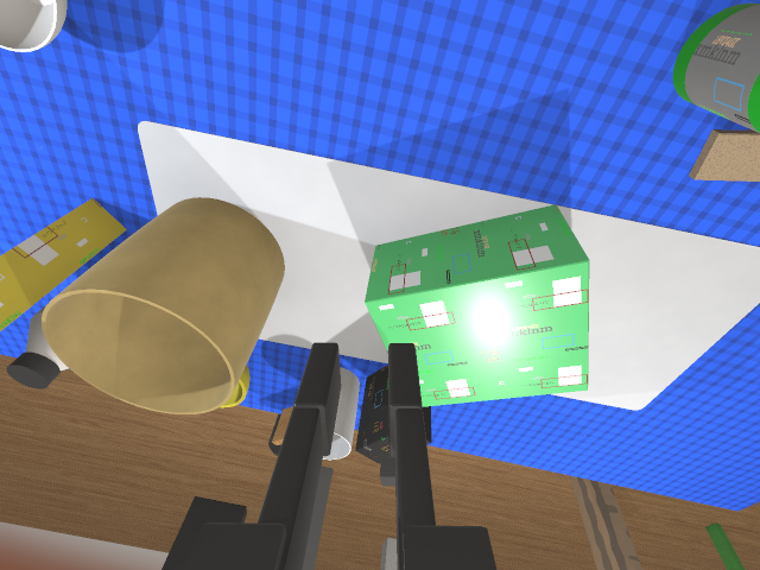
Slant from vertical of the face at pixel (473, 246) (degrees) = 0
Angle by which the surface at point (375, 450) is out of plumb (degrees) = 89
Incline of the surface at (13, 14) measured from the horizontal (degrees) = 49
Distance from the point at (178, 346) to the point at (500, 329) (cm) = 29.6
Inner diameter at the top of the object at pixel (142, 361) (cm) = 12.9
